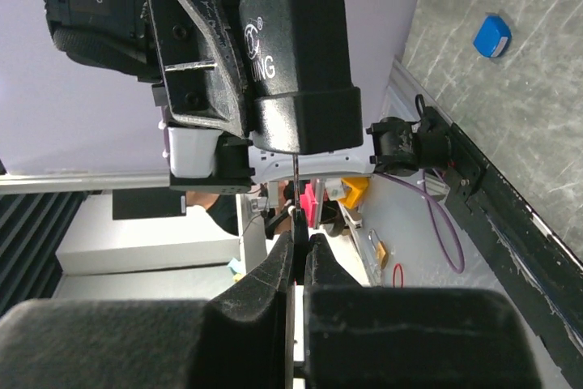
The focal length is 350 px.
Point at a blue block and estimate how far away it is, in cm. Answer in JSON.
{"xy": [492, 40], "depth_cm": 46.7}
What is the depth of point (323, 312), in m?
0.032
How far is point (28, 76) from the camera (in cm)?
66.2
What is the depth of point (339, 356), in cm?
3.0
